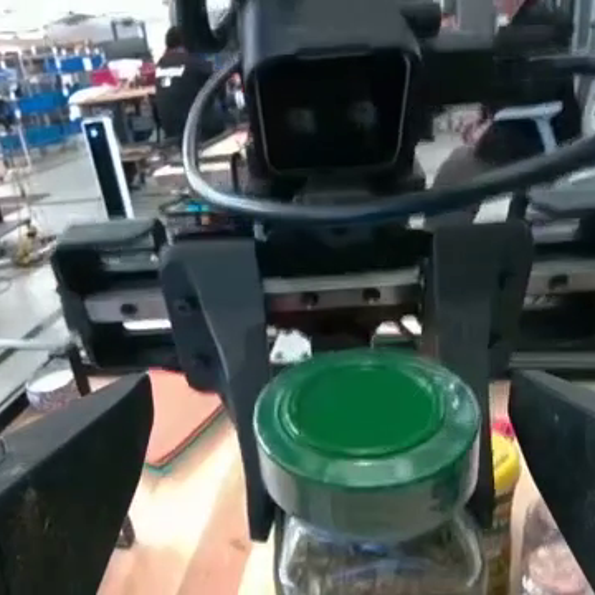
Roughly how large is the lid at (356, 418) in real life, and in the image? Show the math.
True span ≈ 4.3 cm
Opposite edges: (255, 418), (478, 418)
Apparent span = 478 - 255 = 223 px
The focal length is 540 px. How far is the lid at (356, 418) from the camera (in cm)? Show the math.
Depth = focal length · true span / apparent span = 540 · 4.3 / 223 = 10.4 cm
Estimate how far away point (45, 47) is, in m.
4.341
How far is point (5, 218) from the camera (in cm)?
446.5
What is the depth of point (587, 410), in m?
0.085
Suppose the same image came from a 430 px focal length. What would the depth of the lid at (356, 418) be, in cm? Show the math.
Depth = focal length · true span / apparent span = 430 · 4.3 / 223 = 8.3 cm
